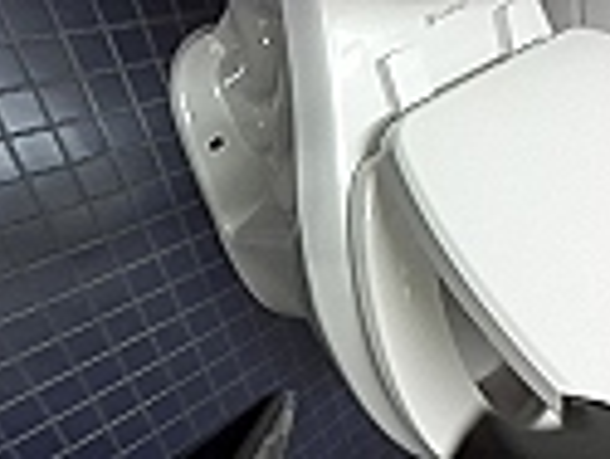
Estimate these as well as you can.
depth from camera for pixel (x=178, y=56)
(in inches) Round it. approx. 26 inches
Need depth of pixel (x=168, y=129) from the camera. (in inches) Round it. approx. 27 inches
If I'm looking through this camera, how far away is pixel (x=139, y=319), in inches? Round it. approx. 27 inches
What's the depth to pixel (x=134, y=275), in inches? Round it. approx. 26 inches
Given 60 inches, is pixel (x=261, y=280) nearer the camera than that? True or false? true
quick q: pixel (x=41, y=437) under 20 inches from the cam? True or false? false
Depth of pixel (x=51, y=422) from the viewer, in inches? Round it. approx. 25 inches
